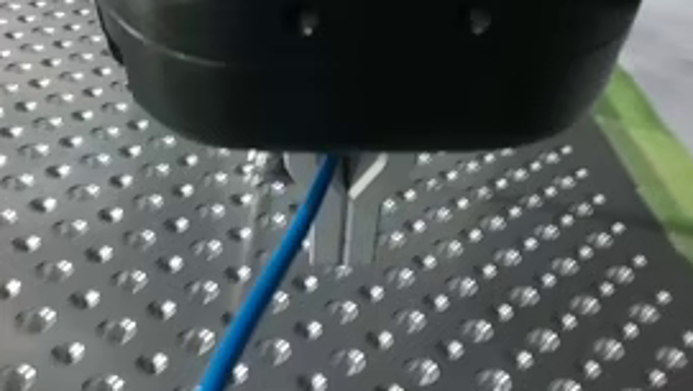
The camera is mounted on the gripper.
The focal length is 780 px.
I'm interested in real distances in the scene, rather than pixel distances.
Straight-line distance, point (x=85, y=256) to point (x=374, y=346)? Reply in plain English.
Taking depth into account, point (x=85, y=256) and point (x=374, y=346) are 8 cm apart.
I want to know how far point (x=586, y=320) is from point (x=297, y=269). Reply in plain English.
The distance of point (x=586, y=320) from point (x=297, y=269) is about 9 cm.
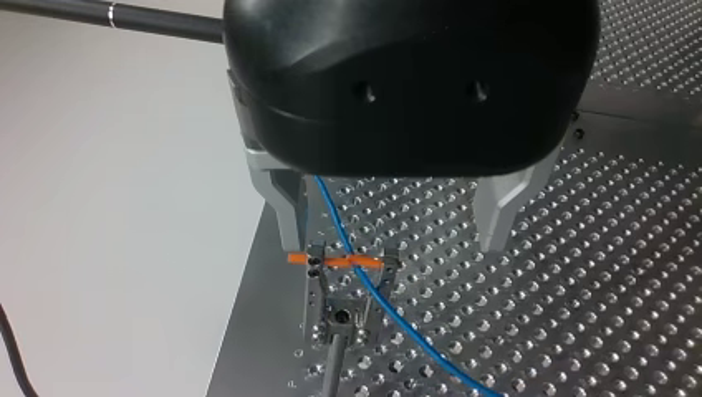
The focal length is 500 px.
Straight-line distance, point (x=585, y=290) to the post at (x=331, y=373)? Reply in plain English.
Taking depth into account, point (x=585, y=290) and the post at (x=331, y=373) are 24 cm apart.
I want to know how far point (x=35, y=351) is from the clip at (x=331, y=263). Reply in plain English.
The distance of point (x=35, y=351) from the clip at (x=331, y=263) is about 25 cm.
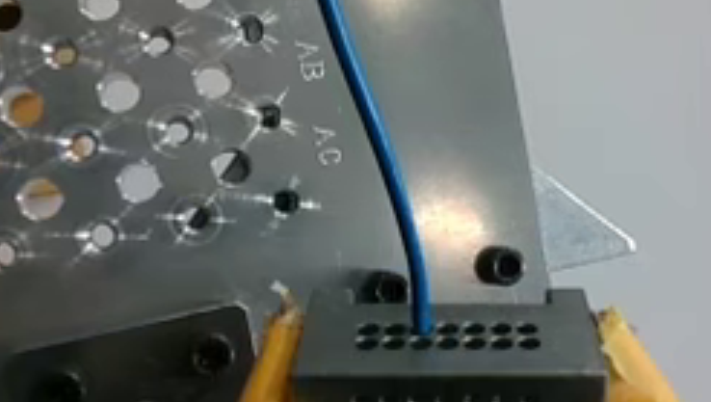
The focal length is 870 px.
Straight-line distance, point (x=117, y=177) to the shiny metal table at (x=455, y=67)? Reply in plain English.
Taking depth into account, point (x=117, y=177) and the shiny metal table at (x=455, y=67) are 8 cm apart.
I want to know how far point (x=591, y=380) is from point (x=602, y=235). Reply in plain English.
The distance of point (x=591, y=380) from point (x=602, y=235) is about 14 cm.
